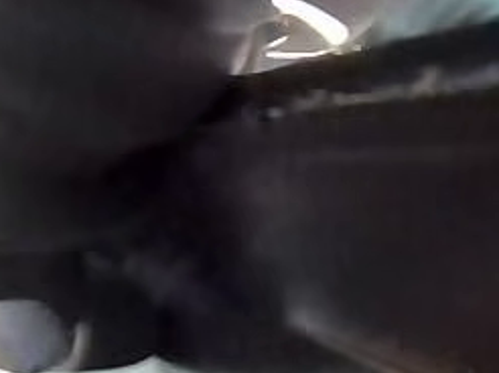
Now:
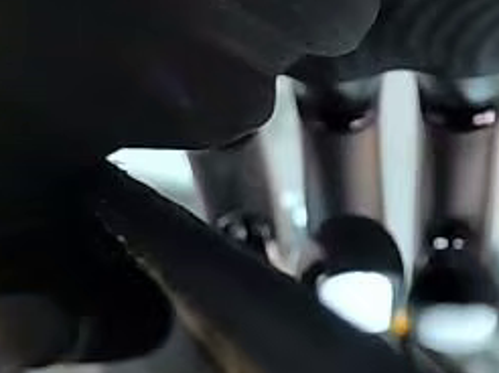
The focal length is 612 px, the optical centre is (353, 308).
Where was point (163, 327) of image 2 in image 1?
on the gripper
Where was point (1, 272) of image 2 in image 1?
on the gripper
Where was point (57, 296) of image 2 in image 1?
on the gripper
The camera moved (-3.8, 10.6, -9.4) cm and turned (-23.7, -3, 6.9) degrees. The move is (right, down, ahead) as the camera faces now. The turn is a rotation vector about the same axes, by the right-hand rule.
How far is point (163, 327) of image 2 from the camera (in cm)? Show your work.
In image 1: it moves with the camera, so can't triangulate
Estimated depth ≈ 8.5 cm
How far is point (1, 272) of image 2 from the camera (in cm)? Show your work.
In image 1: it moves with the camera, so can't triangulate
Estimated depth ≈ 7.8 cm
